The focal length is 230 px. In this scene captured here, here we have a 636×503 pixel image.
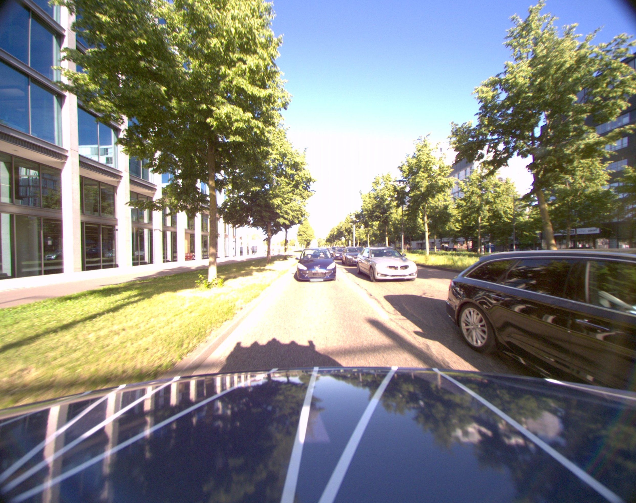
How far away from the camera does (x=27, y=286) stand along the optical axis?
9.74 metres

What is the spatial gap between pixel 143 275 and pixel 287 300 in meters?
11.3

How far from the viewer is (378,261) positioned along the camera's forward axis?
33.2 feet

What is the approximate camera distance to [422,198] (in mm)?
19092

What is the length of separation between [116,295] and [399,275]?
10525 millimetres

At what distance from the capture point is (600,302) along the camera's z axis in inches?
87.6

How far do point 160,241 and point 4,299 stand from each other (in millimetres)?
14472

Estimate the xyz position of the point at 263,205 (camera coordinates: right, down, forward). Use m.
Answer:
(-3.79, -3.15, 16.04)

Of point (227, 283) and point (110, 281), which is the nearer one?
point (227, 283)

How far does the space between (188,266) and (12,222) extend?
9.75m

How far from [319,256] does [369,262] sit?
279 centimetres

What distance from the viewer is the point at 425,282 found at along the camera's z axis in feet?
34.1

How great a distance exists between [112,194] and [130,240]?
744 centimetres

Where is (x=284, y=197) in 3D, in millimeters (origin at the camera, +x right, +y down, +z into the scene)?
(-2544, -4104, 17554)

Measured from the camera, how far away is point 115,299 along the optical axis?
7.44 m

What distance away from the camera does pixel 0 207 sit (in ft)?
38.6

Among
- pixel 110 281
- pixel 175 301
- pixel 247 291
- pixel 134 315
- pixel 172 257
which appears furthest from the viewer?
pixel 172 257

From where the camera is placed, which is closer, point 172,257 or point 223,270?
point 223,270

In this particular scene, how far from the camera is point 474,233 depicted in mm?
46169

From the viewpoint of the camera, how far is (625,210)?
75.1 feet

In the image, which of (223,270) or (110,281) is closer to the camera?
(110,281)

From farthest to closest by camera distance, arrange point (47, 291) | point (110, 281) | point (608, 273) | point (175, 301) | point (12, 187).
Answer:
point (12, 187), point (110, 281), point (47, 291), point (175, 301), point (608, 273)

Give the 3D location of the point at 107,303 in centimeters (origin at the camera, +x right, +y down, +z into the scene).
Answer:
(-619, 152, 679)
